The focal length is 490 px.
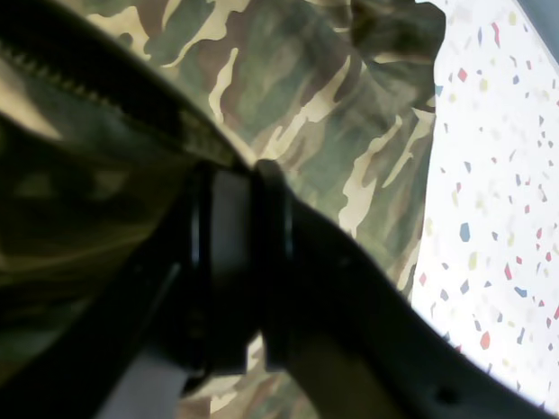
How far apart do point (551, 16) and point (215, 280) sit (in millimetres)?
421

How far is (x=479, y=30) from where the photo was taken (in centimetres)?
36.9

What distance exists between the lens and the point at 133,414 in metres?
0.066

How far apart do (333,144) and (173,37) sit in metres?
0.102

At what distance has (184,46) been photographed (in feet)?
0.734

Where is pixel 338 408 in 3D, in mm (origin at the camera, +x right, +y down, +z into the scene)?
(9, 30, 76)

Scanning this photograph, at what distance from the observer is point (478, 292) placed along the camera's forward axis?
0.362 metres

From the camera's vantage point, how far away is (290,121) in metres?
0.257

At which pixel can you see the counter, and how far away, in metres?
[524, 197], 0.401 metres

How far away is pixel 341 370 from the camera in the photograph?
0.072 meters

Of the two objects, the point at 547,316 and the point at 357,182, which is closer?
the point at 357,182

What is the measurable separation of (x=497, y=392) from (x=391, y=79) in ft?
0.823

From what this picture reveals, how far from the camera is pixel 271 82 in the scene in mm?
249

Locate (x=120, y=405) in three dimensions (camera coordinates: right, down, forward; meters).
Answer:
(-0.020, 0.025, 0.061)

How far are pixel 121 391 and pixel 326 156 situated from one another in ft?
0.722

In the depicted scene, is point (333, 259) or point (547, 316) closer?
point (333, 259)

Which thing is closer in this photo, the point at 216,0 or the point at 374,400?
the point at 374,400

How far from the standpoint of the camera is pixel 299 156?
0.856 ft
